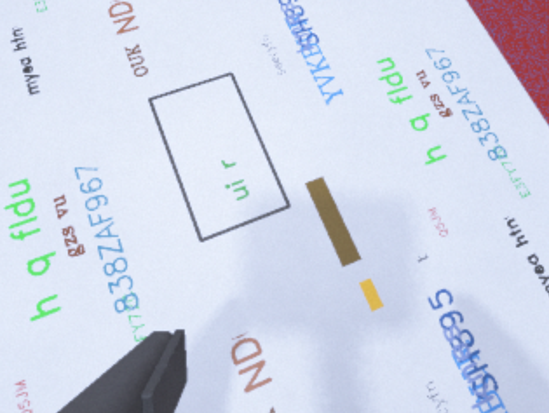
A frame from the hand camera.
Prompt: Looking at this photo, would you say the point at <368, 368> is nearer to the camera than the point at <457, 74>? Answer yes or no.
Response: yes

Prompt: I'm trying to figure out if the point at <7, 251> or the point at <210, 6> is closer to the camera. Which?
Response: The point at <7, 251> sits closer.

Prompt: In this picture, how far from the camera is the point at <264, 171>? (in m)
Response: Around 0.399 m.

